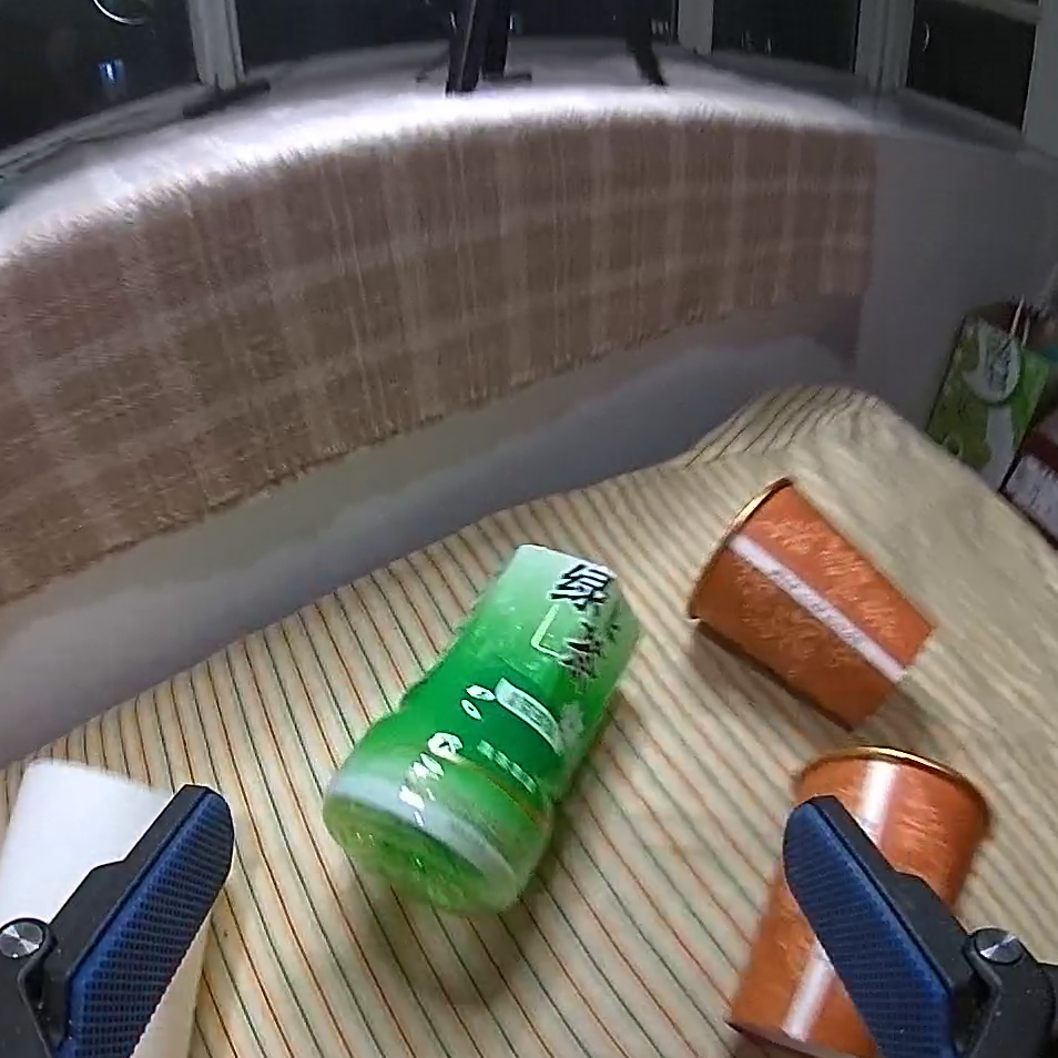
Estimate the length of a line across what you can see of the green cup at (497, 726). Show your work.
Physical span ≈ 5.6 cm
Opposite edges: (412, 684), (579, 768)
Span in the image = √((579 − 412)² + (768 − 684)²) = 187 px
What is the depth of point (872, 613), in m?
0.22
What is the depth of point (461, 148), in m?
0.21
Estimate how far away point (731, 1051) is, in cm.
16.9
